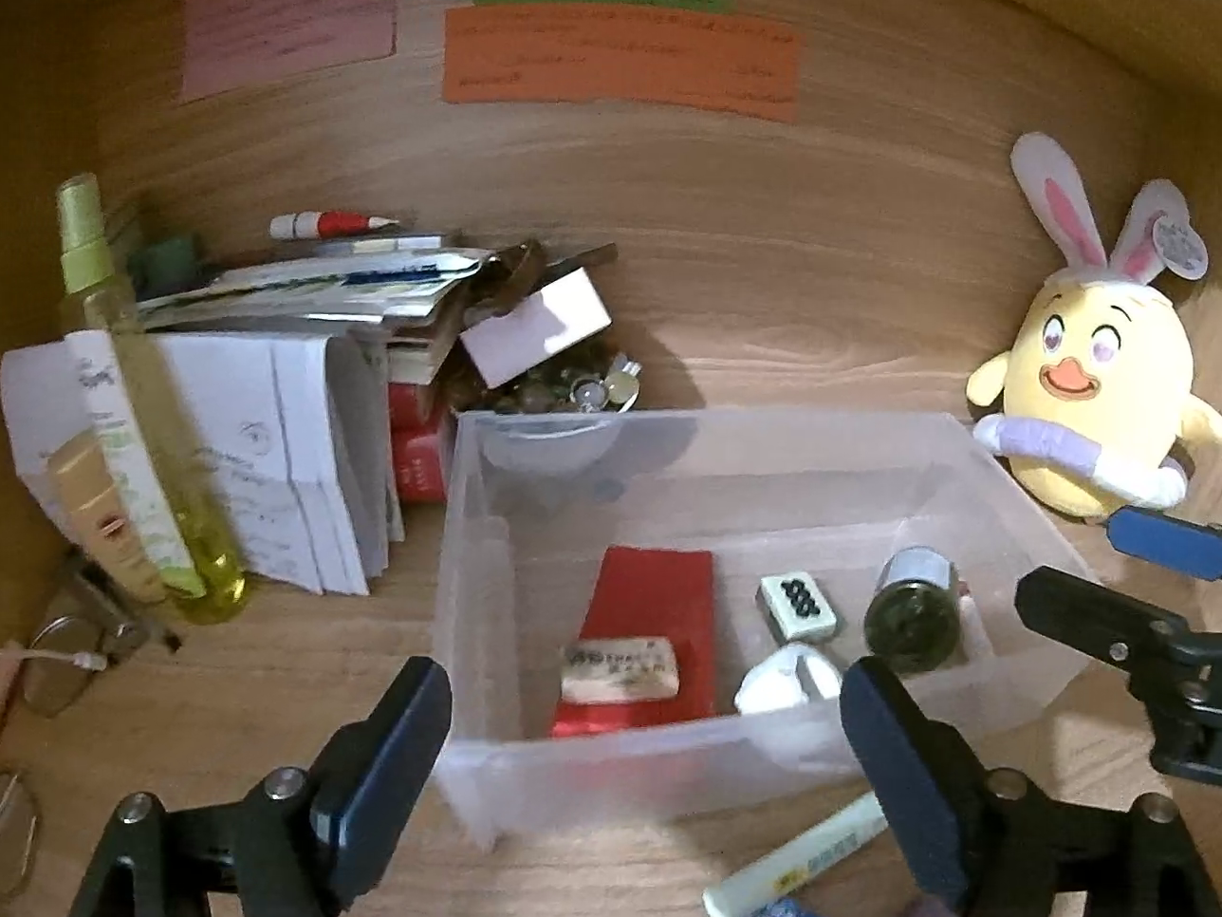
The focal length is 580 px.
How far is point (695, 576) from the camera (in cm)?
27.4
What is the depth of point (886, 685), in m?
0.10
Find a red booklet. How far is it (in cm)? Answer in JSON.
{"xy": [657, 609], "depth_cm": 24.9}
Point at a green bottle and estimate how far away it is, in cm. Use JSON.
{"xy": [914, 621], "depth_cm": 22.5}
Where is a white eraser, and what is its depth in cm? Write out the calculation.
Location: (621, 672)
Endpoints: (560, 674), (678, 668)
Span in pixels = sqrt((678 - 560)^2 + (674 - 668)^2) = 118 px
True span ≈ 4.0 cm
Depth = focal length * true span / span in pixels = 580 * 4.0 / 118 = 19.7 cm
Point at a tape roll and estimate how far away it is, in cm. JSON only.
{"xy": [786, 683], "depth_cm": 19.6}
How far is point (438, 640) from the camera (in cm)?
15.3
